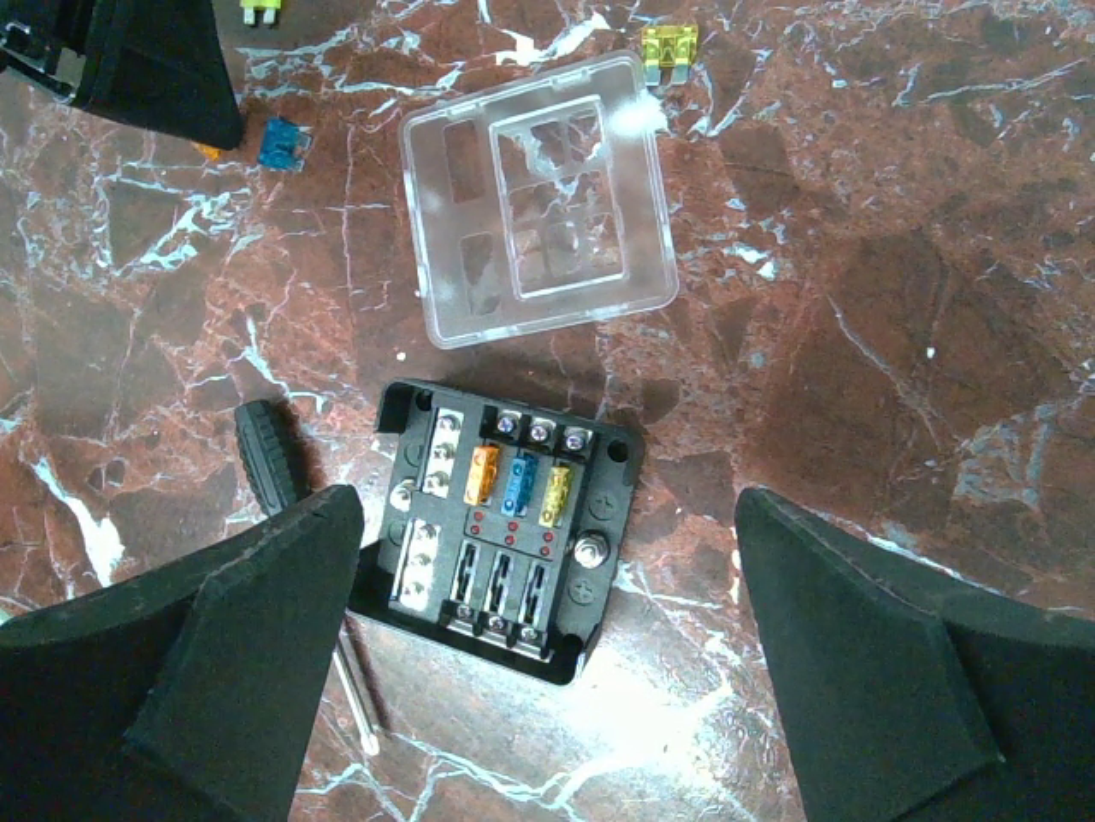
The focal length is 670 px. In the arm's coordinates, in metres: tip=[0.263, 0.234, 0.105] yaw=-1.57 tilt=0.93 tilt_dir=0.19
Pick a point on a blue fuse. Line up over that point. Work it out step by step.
Blue fuse: pixel (522, 470)
Spot straight below the gripper: (593, 477)
Offset right in the picture ≈ -0.020 m
Offset up in the picture ≈ 0.003 m
Picture right, in the arm's axes = (cos(yaw), sin(yaw)) = (cos(-1.57), sin(-1.57)) = (0.001, -1.000)
Picture up, in the arm's axes = (-sin(yaw), cos(yaw)) = (1.000, 0.001)
Move = offset right × picture right + offset up × picture up = -0.020 × (0.001, -1.000) + 0.003 × (1.000, 0.001) = (0.003, 0.020) m
Goal = tip + move = (0.263, 0.234) + (0.003, 0.020) = (0.266, 0.254) m
Distance to move = √(0.003² + 0.020²) = 0.02022 m
Lined up before moving (within 0.02 m)? 0.02022 ≥ 0.02, so no
